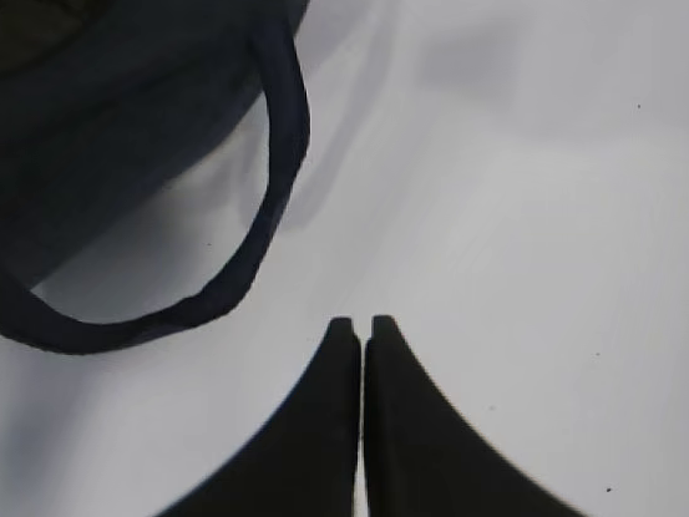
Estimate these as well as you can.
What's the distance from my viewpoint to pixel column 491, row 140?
32 cm
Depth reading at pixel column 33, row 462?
34 cm
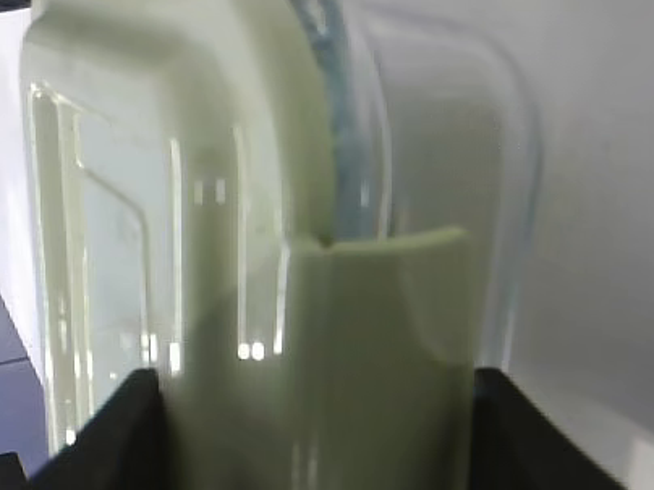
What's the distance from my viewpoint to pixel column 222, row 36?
9 cm
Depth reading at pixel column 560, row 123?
12 cm
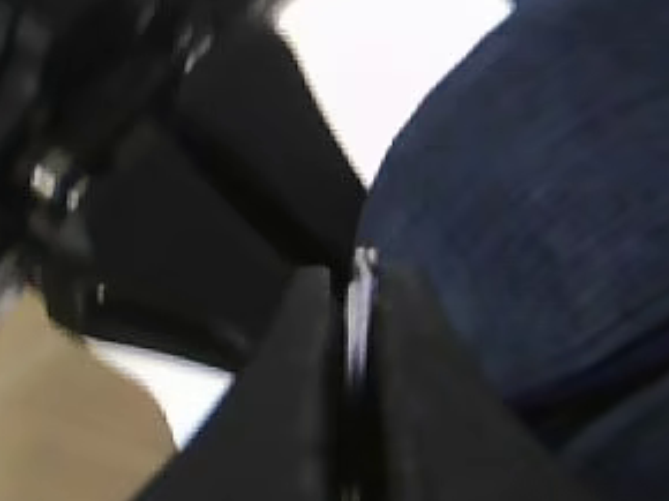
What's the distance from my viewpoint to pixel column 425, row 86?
42 cm
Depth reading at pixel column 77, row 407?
154 cm
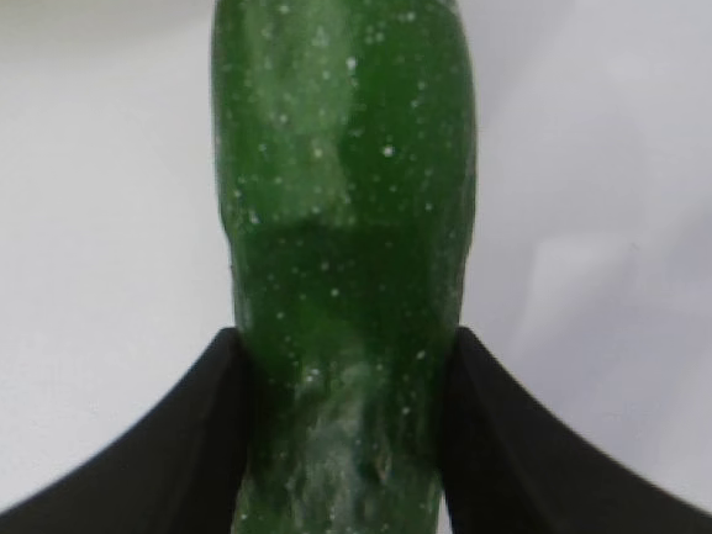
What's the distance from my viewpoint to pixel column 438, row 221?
10 cm
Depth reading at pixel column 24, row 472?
17 cm
